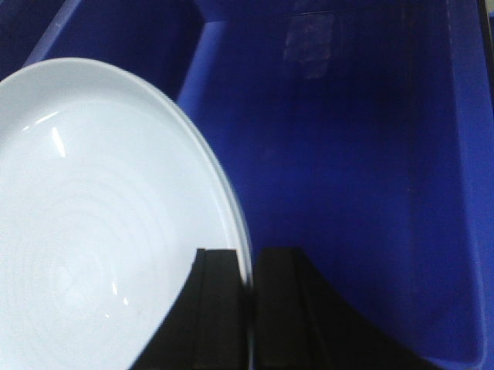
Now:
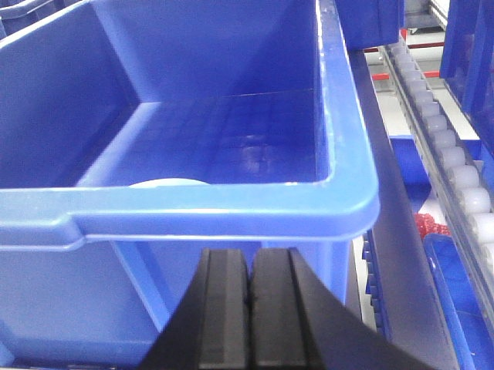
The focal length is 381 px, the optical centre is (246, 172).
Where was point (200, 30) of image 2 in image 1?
out of view
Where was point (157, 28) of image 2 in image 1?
out of view
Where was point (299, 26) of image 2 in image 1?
out of view
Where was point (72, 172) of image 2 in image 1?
hidden
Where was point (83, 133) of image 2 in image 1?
[154, 76]
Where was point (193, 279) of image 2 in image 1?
on the gripper
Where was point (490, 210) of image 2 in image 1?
out of view
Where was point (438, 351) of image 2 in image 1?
out of view
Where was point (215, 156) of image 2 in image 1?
[294, 107]
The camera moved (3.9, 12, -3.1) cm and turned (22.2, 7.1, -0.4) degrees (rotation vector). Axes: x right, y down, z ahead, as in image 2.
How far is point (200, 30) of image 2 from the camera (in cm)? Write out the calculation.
Match in image 1: out of view, so can't triangulate
Depth by eye ≈ 55.9 cm
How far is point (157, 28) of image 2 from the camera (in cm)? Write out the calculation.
Match in image 1: out of view, so can't triangulate
Depth by eye ≈ 56.7 cm
